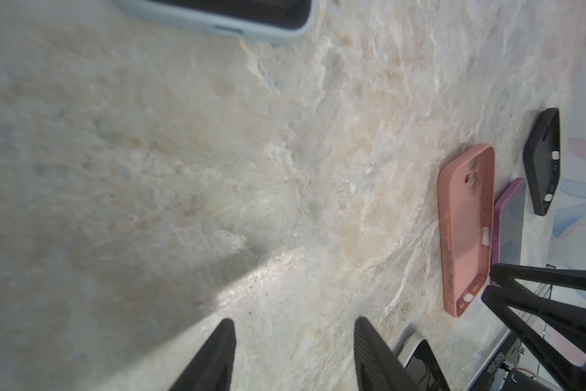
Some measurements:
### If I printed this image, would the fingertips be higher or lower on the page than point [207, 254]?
Lower

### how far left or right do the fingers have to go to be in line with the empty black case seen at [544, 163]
Right by 332 mm

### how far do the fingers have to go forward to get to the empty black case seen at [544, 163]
Around 230 mm

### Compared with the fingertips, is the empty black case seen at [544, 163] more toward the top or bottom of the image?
Top

